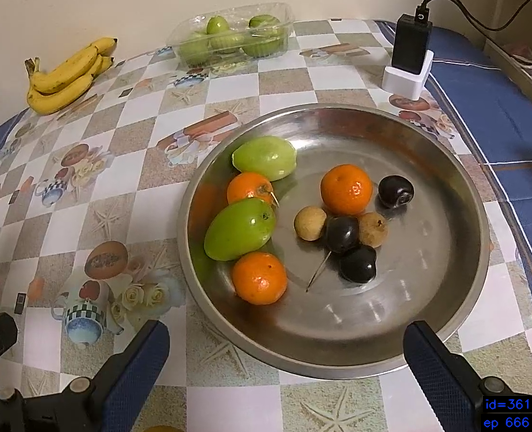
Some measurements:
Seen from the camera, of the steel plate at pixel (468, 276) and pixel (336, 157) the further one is pixel (336, 157).
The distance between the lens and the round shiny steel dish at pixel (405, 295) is 18.7 centimetres.
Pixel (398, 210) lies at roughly 22.5 centimetres from the camera.
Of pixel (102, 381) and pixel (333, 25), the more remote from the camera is pixel (333, 25).
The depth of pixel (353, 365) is 14.3 centimetres.
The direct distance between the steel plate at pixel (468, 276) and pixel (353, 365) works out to 10.1 centimetres.
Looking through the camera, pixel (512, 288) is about 17.0 centimetres away.
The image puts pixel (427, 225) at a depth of 21.2 centimetres.
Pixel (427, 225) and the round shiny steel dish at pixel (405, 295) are 6.4 centimetres apart.
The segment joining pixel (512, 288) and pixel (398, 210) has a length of 12.1 centimetres.
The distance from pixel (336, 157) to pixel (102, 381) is 24.8 centimetres.
